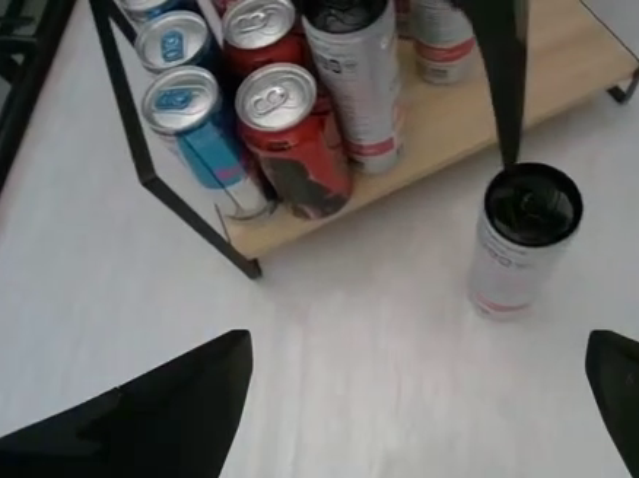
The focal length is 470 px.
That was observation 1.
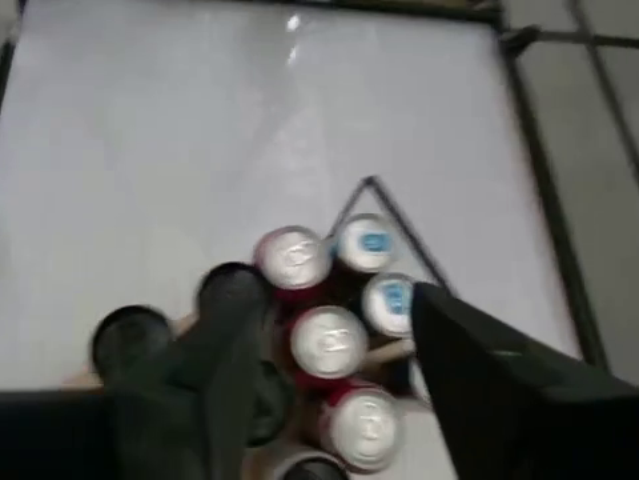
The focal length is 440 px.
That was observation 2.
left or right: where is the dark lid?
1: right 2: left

2

